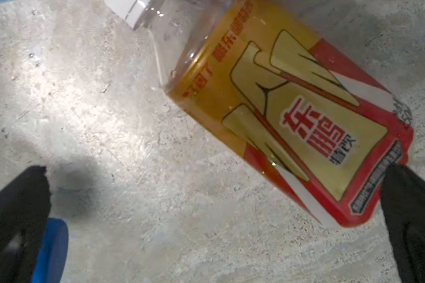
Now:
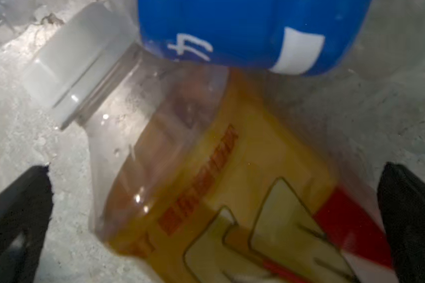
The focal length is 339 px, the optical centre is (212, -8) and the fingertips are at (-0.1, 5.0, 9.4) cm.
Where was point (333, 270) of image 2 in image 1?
[325, 79]
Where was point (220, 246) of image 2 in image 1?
[252, 64]
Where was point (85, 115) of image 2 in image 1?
[148, 17]
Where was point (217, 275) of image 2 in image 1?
[252, 85]
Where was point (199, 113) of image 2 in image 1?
out of view
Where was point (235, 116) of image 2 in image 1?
out of view
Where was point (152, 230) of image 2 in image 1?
[209, 61]
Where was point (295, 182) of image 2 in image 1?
[293, 32]
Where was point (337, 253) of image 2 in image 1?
[327, 70]
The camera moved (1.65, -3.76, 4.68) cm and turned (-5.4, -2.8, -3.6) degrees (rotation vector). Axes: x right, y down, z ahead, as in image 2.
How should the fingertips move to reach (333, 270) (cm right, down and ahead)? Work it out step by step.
Match in image 1: (325, 79)
Lens distortion: small
With the camera's turn undone = (325, 79) rotated by (5.4, 2.8, 3.6) degrees = (336, 54)
Shift in y = 54 − 270 = -216 px
Pixels from centre = 54 − (-8) = 62 px
Depth = (focal length × move down − pixels from centre × move ahead) ÷ shift = (339 × (-3.76) − 62 × 4.68) ÷ (-216) = (-1274.64 − 290.16) ÷ (-216) = -1564.8 ÷ (-216) = 7.2 cm
Right of the camera ≈ 2.6 cm
Down from the camera ≈ 5.6 cm
Offset = (right, down, depth) − fingertips = (2.6, 5.6, 7.2) − (-0.1, 5.0, 9.4) = (2.7, 0.6, -2.2) cm
Would the fingertips close on that exact spot? maybe
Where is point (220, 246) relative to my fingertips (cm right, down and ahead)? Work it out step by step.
Match in image 1: (252, 64)
Lens distortion: small
With the camera's turn undone = (252, 64) rotated by (5.4, 2.8, 3.6) degrees = (265, 34)
Shift in y = 34 − 246 = -212 px
Pixels from centre = 34 − (-8) = 42 px
Depth = (focal length × move down − pixels from centre × move ahead) ÷ shift = (339 × (-3.76) − 42 × 4.68) ÷ (-212) = (-1274.64 − 196.56) ÷ (-212) = -1471.2 ÷ (-212) = 6.9 cm
Right of the camera ≈ 0.2 cm
Down from the camera ≈ 4.9 cm
Offset = (right, down, depth) − fingertips = (0.2, 4.9, 6.9) − (-0.1, 5.0, 9.4) = (0.3, -0.1, -2.5) cm
Would the fingertips close on that exact spot? maybe
